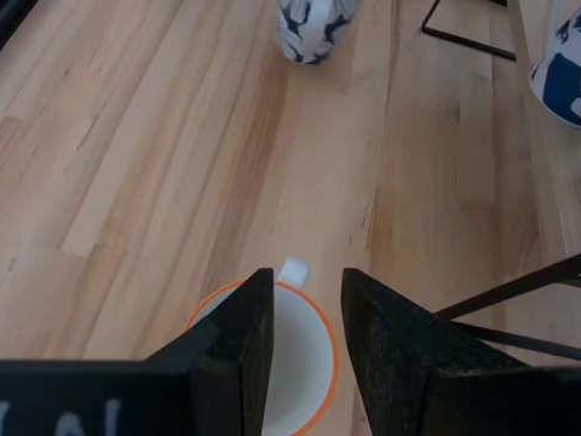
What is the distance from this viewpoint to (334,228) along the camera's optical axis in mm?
370

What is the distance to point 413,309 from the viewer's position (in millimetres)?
80

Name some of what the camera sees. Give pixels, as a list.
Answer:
- orange mug (275,362)

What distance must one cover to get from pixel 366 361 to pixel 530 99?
0.927 ft

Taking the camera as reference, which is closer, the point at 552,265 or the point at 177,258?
the point at 552,265

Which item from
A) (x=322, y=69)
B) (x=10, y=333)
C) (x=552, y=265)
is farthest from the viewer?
(x=322, y=69)

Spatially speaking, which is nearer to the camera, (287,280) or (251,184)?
(287,280)

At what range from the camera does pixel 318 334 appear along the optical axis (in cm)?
21.7

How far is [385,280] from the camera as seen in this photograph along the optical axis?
0.359 metres

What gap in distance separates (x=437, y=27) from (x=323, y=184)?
31.9 centimetres

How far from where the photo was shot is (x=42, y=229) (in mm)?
309

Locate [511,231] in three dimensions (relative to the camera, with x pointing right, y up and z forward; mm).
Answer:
(232, -15, 416)

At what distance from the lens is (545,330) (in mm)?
376

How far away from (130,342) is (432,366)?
280 millimetres

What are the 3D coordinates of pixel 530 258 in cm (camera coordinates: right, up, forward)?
(24.7, -4.2, 40.7)

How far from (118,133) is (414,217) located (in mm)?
298

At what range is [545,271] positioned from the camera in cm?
23.6

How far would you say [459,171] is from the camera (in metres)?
0.436
